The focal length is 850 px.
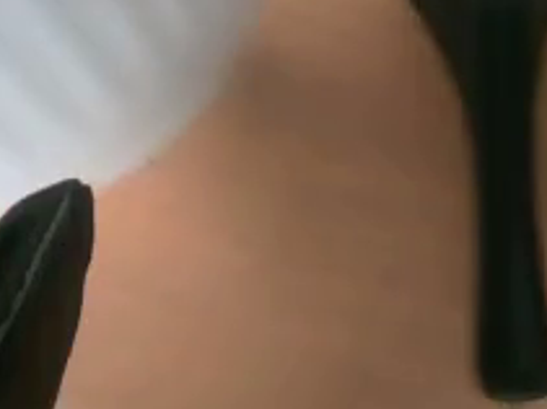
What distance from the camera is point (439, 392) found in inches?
8.34

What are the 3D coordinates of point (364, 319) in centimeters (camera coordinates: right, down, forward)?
(2.4, 3.0, 21.9)

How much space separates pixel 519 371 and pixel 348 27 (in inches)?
4.28

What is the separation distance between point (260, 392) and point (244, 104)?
0.079 meters

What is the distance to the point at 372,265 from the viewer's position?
0.223 m

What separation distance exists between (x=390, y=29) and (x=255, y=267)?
0.080m

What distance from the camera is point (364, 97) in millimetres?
238

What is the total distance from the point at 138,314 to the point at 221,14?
0.267 ft

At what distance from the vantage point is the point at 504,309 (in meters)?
0.210

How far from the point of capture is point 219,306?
223 millimetres

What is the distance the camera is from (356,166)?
0.760ft

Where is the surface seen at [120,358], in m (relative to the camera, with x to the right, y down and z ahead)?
(-0.039, 0.040, 0.222)

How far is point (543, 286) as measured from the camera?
214 mm

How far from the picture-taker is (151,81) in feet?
0.699

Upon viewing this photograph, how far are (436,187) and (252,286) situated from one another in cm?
5.6

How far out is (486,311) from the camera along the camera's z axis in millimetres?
212

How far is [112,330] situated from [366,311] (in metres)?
0.066

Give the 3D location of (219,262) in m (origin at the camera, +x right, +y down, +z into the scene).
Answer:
(-0.014, 0.016, 0.227)
